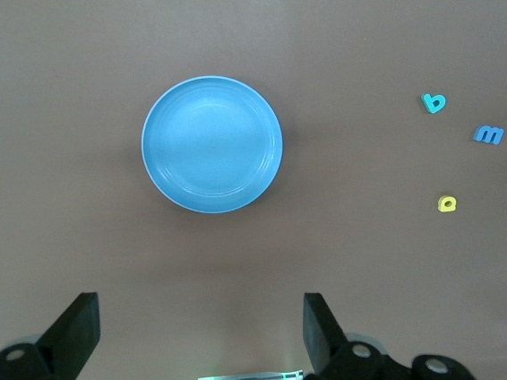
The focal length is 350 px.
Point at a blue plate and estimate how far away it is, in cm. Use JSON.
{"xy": [213, 143], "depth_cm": 50.6}
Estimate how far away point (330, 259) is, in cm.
56.6
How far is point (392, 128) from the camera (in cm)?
50.7
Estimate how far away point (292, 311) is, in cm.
59.2
